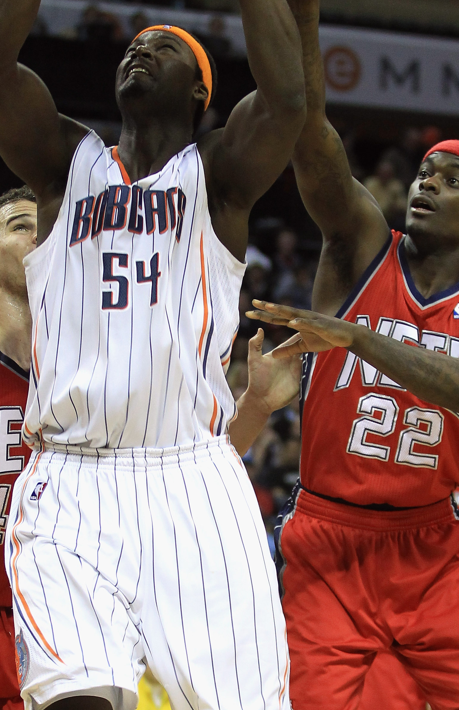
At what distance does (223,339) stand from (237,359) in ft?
40.9

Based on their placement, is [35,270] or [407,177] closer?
[35,270]

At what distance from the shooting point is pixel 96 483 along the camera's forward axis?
12.0 feet

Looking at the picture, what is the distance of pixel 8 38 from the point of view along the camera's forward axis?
3651 mm

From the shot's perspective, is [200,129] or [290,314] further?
[200,129]

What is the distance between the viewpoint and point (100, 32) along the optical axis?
21.1 meters

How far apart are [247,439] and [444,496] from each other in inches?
23.7

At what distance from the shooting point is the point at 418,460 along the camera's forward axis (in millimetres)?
4458

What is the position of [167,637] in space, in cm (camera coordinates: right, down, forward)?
(-13, 59, 354)

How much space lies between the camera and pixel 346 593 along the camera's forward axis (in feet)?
14.5

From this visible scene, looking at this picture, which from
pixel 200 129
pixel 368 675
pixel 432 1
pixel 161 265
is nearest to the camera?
pixel 161 265

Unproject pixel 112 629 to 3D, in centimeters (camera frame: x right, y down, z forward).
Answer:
(-24, 57, 349)

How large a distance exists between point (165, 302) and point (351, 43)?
844 inches

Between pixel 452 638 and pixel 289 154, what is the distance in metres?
1.35

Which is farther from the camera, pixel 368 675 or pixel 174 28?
pixel 368 675

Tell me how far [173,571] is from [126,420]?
341 millimetres

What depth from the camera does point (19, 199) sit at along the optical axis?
4649 millimetres

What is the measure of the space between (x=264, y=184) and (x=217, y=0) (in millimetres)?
20892

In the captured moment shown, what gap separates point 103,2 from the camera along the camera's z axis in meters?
22.7

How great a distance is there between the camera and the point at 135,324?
144 inches

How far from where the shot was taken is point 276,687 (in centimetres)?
360

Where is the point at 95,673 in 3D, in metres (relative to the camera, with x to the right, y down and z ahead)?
(-0.27, 0.65, 3.41)

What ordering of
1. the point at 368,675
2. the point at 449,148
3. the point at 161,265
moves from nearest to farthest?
the point at 161,265 → the point at 449,148 → the point at 368,675
